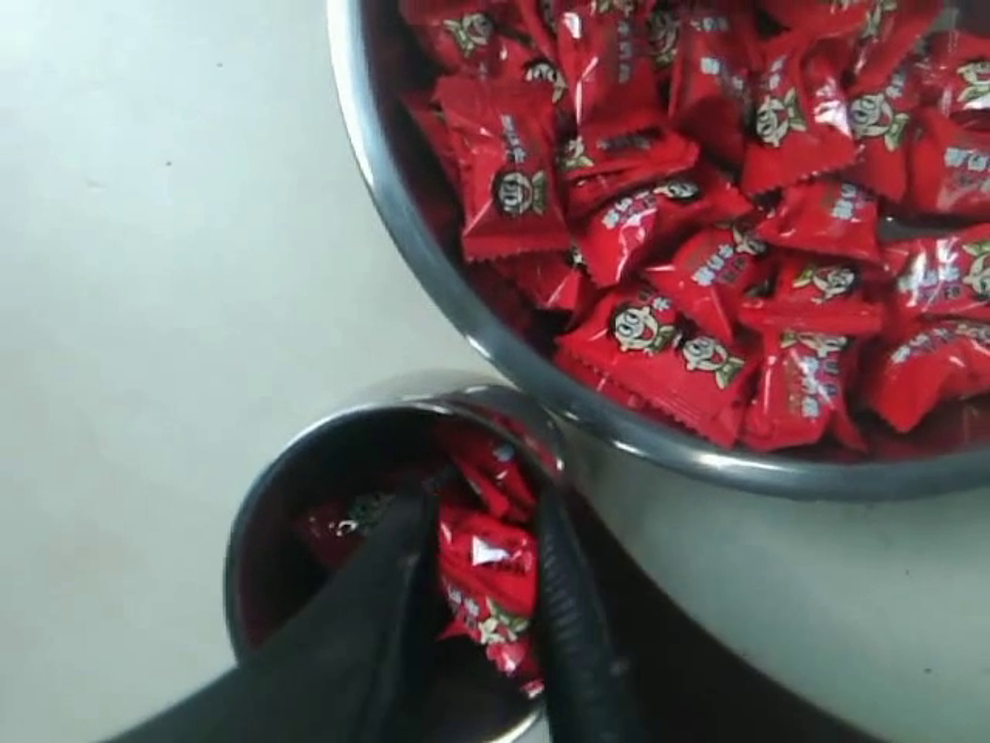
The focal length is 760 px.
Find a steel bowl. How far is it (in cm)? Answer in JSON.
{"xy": [379, 65], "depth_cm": 18.7}
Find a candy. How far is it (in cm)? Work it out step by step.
Location: (944, 271)
Edges: (937, 237), (940, 316)
Size in the image = √((940 − 937)² + (316 − 237)²) = 79 px
Actual size ≈ 2.0 cm
Distance = focal length × actual size ÷ size in the image = 760 × 2.0 ÷ 79 = 19.2 cm
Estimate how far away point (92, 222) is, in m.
0.23
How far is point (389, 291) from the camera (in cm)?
21.8
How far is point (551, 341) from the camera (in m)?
0.19
